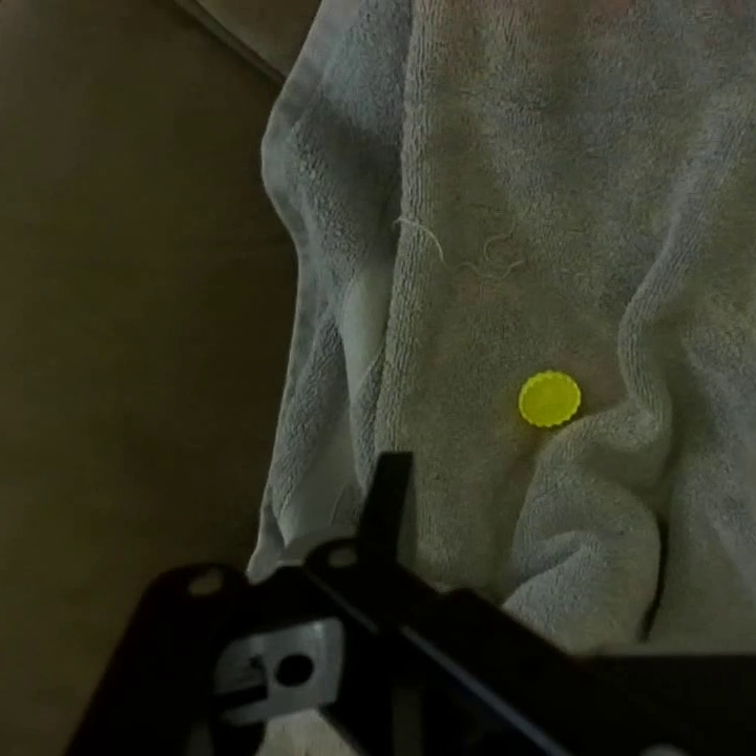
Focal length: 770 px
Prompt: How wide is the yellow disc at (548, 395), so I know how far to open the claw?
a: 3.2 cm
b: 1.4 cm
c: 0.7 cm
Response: a

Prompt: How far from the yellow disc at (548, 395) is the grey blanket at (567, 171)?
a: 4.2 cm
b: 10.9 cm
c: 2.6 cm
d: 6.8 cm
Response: b

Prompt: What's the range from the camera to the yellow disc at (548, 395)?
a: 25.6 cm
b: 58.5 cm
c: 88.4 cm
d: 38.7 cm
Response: d

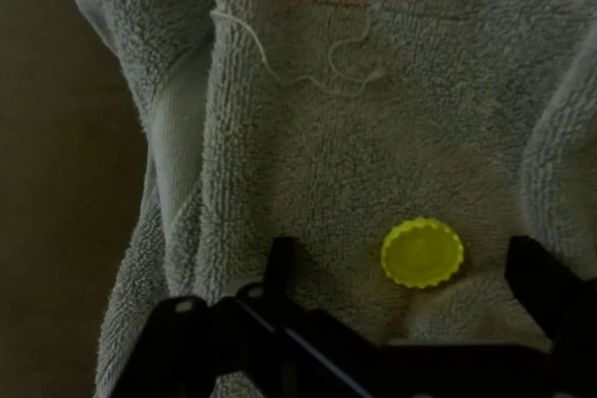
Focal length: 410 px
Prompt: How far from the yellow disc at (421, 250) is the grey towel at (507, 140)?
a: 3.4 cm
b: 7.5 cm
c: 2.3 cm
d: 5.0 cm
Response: d

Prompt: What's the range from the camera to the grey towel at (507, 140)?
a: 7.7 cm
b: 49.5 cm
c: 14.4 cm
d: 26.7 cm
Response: c

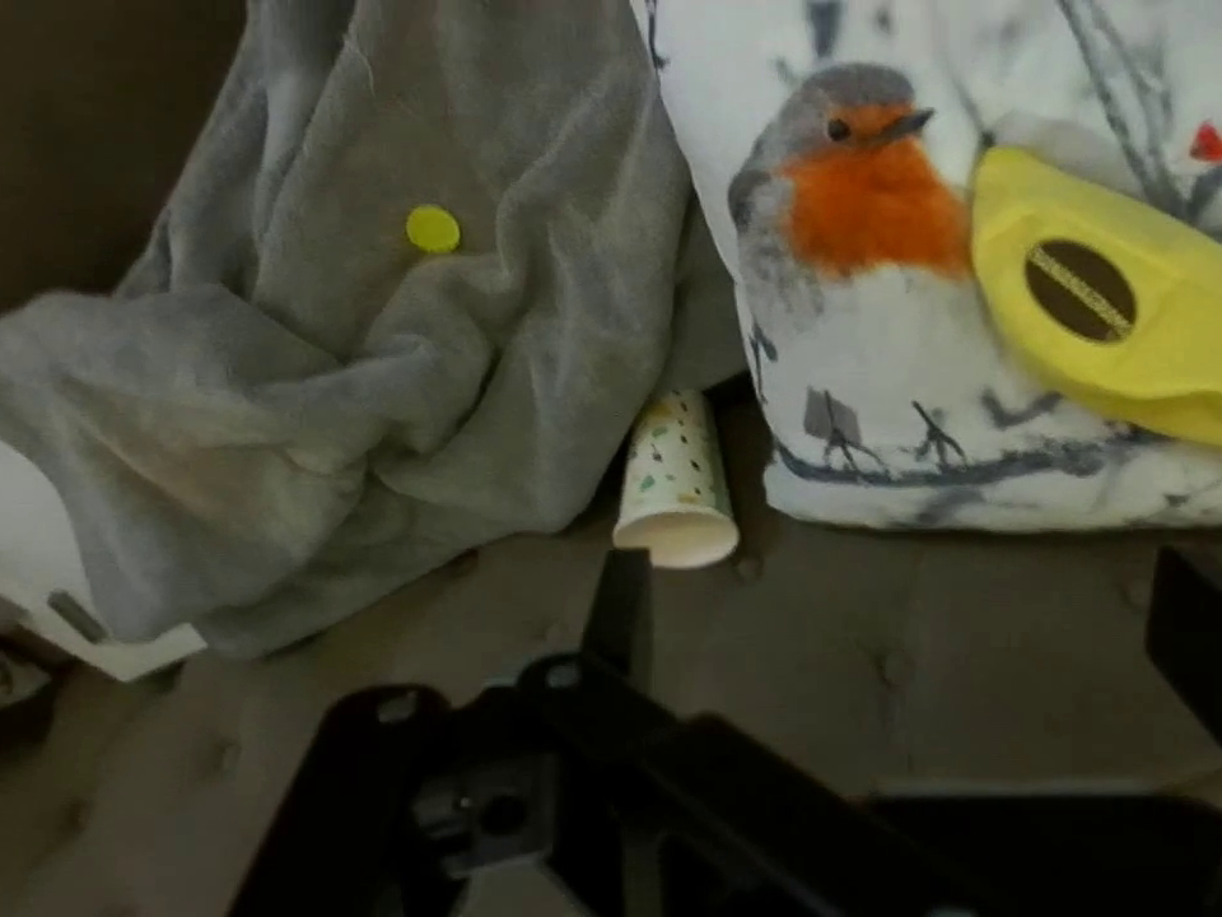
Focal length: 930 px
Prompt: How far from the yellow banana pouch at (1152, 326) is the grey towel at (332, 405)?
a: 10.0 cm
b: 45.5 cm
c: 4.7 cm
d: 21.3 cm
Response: b

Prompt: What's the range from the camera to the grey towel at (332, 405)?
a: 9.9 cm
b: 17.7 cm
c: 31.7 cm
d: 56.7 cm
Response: d

